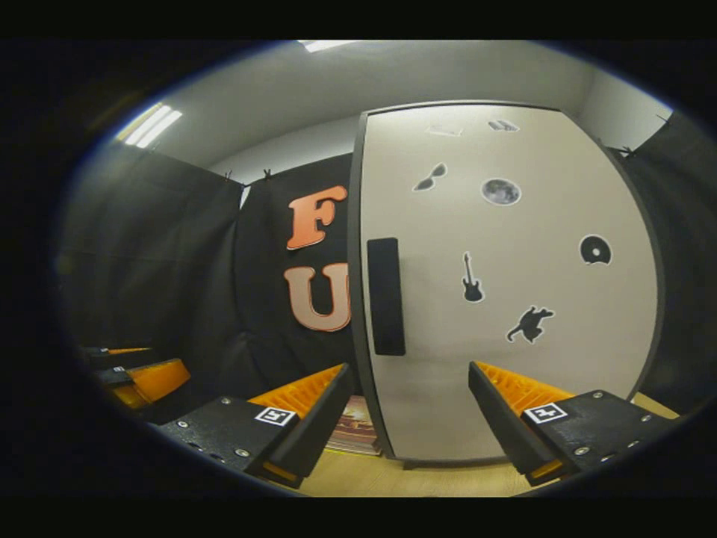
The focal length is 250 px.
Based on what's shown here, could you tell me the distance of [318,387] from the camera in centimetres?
11.6

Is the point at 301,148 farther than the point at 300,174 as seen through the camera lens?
Yes

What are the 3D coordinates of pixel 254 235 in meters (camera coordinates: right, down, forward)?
(-0.433, -0.152, 0.903)

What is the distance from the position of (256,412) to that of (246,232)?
97.7cm

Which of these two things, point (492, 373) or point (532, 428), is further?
point (492, 373)

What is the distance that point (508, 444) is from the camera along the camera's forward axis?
0.054 metres

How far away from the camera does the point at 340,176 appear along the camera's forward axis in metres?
0.829

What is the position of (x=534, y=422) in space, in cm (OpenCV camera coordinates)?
(5.8, 6.2, 4.9)

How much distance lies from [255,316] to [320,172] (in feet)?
2.212

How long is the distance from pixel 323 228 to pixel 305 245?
94mm

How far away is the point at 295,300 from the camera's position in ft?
2.675

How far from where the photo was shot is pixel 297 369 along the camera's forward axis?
2.584 ft

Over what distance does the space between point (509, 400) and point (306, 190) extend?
3.061 ft

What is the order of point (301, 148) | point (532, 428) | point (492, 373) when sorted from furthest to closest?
point (301, 148), point (492, 373), point (532, 428)

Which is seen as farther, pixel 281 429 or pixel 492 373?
pixel 492 373

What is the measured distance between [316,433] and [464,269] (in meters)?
0.183

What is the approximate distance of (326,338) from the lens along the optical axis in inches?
30.49

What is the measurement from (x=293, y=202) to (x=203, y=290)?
0.520 meters

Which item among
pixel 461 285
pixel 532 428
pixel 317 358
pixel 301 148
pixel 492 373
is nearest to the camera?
pixel 532 428

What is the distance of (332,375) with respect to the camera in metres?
0.129

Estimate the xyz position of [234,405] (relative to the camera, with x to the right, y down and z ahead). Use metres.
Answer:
(-0.058, 0.064, 0.077)

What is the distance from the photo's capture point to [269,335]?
0.829 meters

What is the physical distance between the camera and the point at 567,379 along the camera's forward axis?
0.136m
